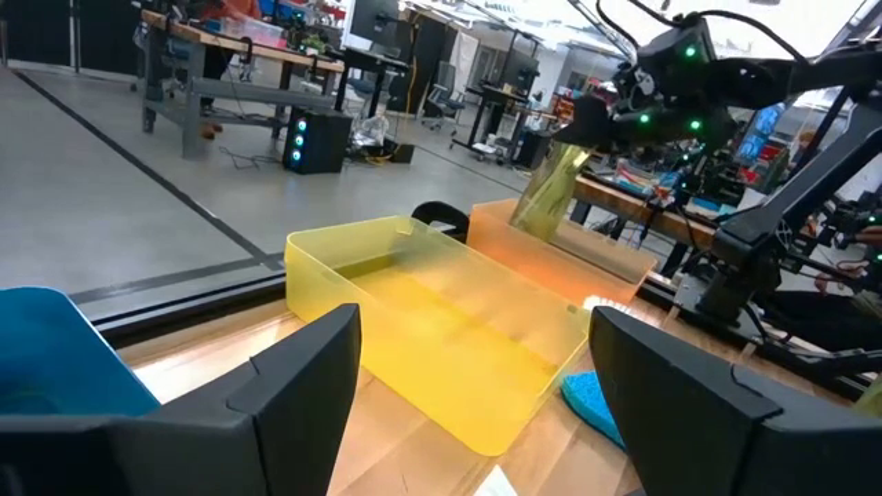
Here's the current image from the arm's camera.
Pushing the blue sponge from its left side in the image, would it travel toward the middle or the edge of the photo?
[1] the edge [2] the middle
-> [1] the edge
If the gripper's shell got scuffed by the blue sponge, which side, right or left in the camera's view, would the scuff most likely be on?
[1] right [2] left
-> [1] right
